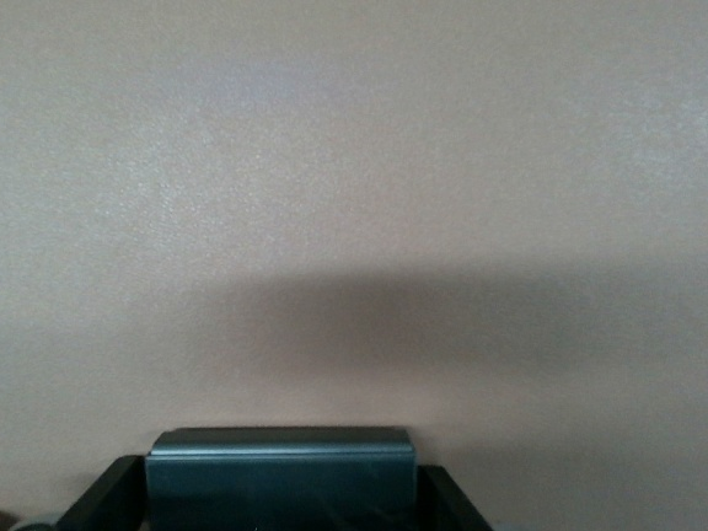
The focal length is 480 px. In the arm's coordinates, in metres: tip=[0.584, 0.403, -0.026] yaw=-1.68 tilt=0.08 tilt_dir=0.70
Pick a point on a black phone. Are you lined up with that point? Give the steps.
Black phone: pixel (284, 504)
Going straight down, the gripper lands at: (286, 470)
Gap right in the picture ≈ 0.005 m
Gap up in the picture ≈ 0.009 m (measured in the arm's xy plane; from this camera angle, the point appears below the landing spot)
Picture right, in the arm's axes = (cos(yaw), sin(yaw)) = (cos(-1.68), sin(-1.68)) = (-0.109, -0.994)
Picture up, in the arm's axes = (-sin(yaw), cos(yaw)) = (0.994, -0.109)
Move = gap right · picture right + gap up · picture up = 0.005 · (-0.109, -0.994) + 0.009 · (0.994, -0.109) = (0.008, -0.006) m
Goal = tip + move = (0.584, 0.403) + (0.008, -0.006) = (0.592, 0.397) m
Distance to move = √(0.008² + (-0.006)²) = 0.010 m
Lined up (within 0.02 m)? 0.010 < 0.02, so yes
